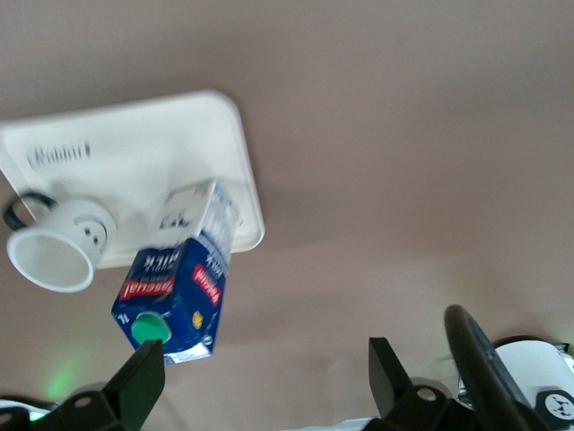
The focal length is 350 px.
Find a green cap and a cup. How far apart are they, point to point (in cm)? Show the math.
Green cap: at (148, 327), depth ≈ 28.7 cm
Cup: at (56, 251), depth ≈ 43.7 cm
Gap in the image plane ≈ 18.4 cm
Depth gap = 43.7 − 28.7 = 15.0 cm
Total distance = √(gap in the image plane² + depth gap²) = √(18.4² + 15.0²) = 23.7 cm
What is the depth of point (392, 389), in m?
0.11
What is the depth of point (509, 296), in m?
0.56
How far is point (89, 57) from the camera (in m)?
0.37
